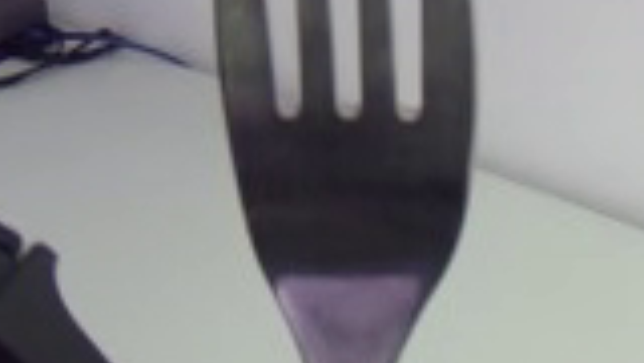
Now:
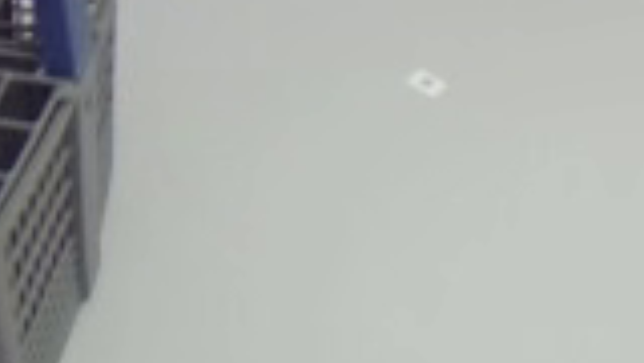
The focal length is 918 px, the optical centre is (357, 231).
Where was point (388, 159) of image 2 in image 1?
out of view
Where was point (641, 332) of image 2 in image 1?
out of view
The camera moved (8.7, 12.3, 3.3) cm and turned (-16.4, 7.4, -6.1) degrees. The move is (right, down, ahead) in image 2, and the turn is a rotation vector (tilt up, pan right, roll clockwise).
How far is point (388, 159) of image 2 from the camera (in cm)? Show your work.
In image 1: out of view, so can't triangulate
Depth by eye: about 44.2 cm
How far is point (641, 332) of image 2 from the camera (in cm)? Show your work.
In image 1: out of view, so can't triangulate
Depth by eye: about 40.2 cm
